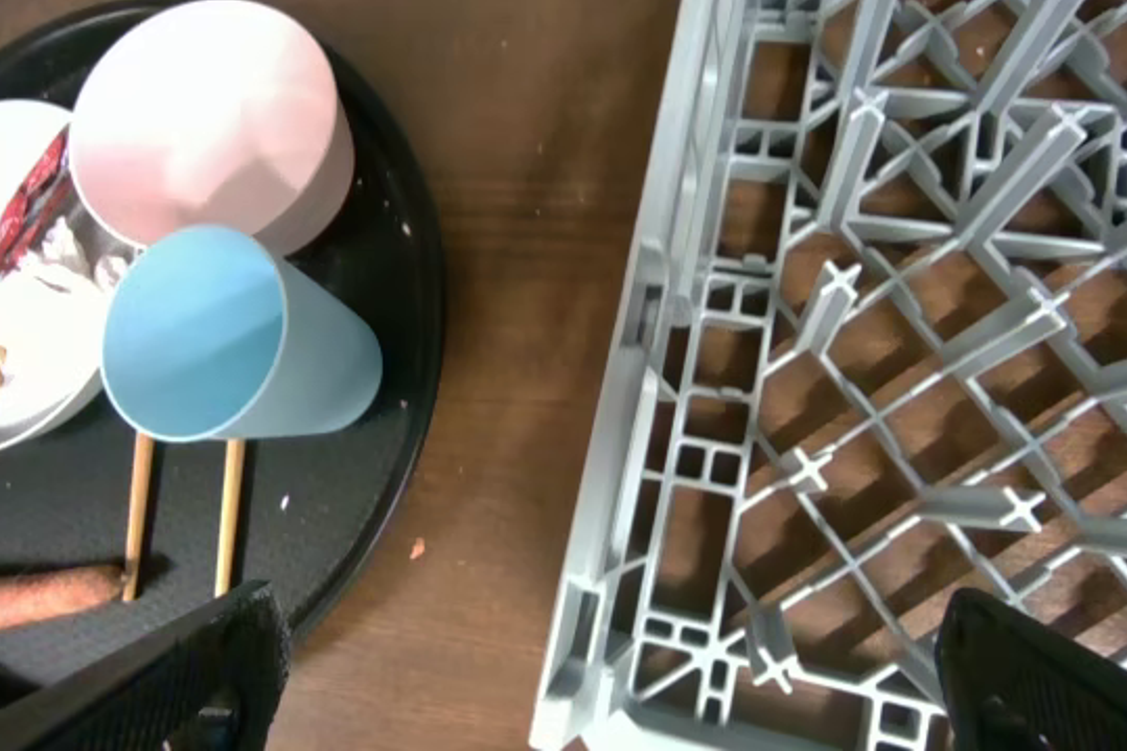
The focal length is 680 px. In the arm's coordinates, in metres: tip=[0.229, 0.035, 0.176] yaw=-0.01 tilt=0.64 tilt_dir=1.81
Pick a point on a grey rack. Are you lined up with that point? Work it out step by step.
Grey rack: pixel (1038, 130)
Where the gripper would land if it went straight down: (687, 546)
Gap right in the image ~ 0.106 m
Gap up in the image ~ 0.120 m
Image right, in the arm's axes = (cos(yaw), sin(yaw)) = (cos(-0.01), sin(-0.01)) = (1.000, -0.010)
Image up, in the arm's axes = (-sin(yaw), cos(yaw)) = (0.010, 1.000)
Move = gap right * image right + gap up * image up = 0.106 * (1.000, -0.010) + 0.120 * (0.010, 1.000) = (0.107, 0.119) m
Target = tip + move = (0.229, 0.035) + (0.107, 0.119) = (0.336, 0.154) m
Length of the move = sqrt(0.107**2 + 0.119**2) = 0.160 m
Lined up (within 0.02 m)? 0.160 >= 0.02, so no
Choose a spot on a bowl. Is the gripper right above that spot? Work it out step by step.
Bowl: pixel (212, 143)
Where the gripper would land if it went straight down: (687, 546)
Gap right in the image ~ -0.232 m
Gap up in the image ~ 0.191 m
Image right, in the arm's axes = (cos(yaw), sin(yaw)) = (cos(-0.01), sin(-0.01)) = (1.000, -0.010)
Image up, in the arm's axes = (-sin(yaw), cos(yaw)) = (0.010, 1.000)
Move = gap right * image right + gap up * image up = -0.232 * (1.000, -0.010) + 0.191 * (0.010, 1.000) = (-0.230, 0.193) m
Target = tip + move = (0.229, 0.035) + (-0.230, 0.193) = (-0.001, 0.228) m
Length of the move = sqrt((-0.230)**2 + 0.193**2) = 0.300 m
Lined up (within 0.02 m)? 0.300 >= 0.02, so no
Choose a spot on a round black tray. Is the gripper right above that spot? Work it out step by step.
Round black tray: pixel (34, 498)
Where the gripper would land if it went straight down: (687, 546)
Gap right in the image ~ -0.321 m
Gap up in the image ~ 0.015 m
Image right, in the arm's axes = (cos(yaw), sin(yaw)) = (cos(-0.01), sin(-0.01)) = (1.000, -0.010)
Image up, in the arm's axes = (-sin(yaw), cos(yaw)) = (0.010, 1.000)
Move = gap right * image right + gap up * image up = -0.321 * (1.000, -0.010) + 0.015 * (0.010, 1.000) = (-0.321, 0.018) m
Target = tip + move = (0.229, 0.035) + (-0.321, 0.018) = (-0.092, 0.053) m
Length of the move = sqrt((-0.321)**2 + 0.018**2) = 0.322 m
Lined up (within 0.02 m)? 0.322 >= 0.02, so no
